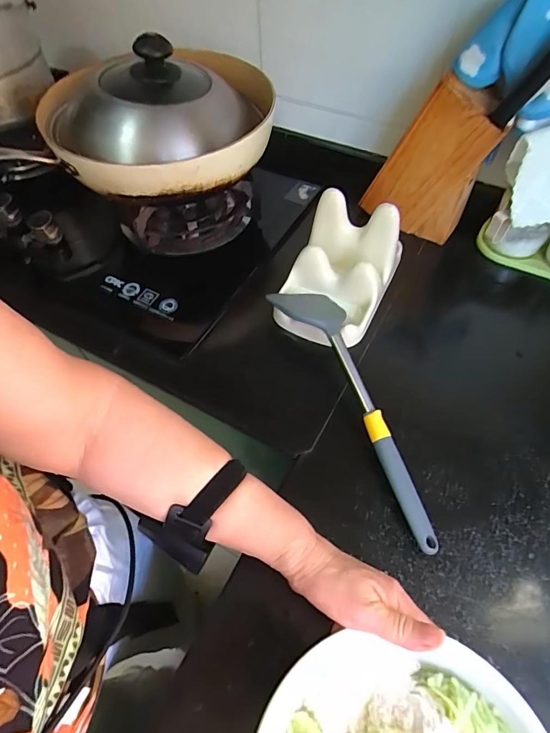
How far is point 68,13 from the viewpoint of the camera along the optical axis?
2.934ft

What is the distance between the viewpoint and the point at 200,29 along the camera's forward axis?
0.836m

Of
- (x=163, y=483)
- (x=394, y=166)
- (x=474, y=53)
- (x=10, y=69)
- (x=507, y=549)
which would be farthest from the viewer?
(x=10, y=69)

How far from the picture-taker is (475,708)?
301mm

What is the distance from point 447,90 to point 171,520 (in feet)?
1.871

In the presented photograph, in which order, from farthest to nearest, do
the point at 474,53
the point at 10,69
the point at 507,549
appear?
the point at 10,69, the point at 474,53, the point at 507,549

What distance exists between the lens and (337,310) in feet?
1.790

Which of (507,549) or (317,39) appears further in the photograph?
(317,39)

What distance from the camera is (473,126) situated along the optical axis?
19.73 inches

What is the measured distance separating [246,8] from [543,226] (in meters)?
0.590

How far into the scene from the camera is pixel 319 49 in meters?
0.660

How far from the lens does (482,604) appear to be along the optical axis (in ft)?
1.250

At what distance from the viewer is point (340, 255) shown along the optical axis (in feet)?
2.003

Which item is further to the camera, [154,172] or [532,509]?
[154,172]

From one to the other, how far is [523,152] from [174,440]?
20.82 inches

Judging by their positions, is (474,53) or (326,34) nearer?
(474,53)

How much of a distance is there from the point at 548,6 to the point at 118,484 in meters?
0.618

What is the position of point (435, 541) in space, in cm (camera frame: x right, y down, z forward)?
(15.8, 17.2, 40.1)

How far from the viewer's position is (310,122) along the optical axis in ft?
2.374

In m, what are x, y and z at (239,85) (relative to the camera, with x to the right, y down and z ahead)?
(-0.055, -0.431, 0.624)

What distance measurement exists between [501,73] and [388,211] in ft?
0.650

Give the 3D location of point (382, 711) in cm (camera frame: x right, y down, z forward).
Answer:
(8.1, 26.1, 30.8)

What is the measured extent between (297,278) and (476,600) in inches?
17.06
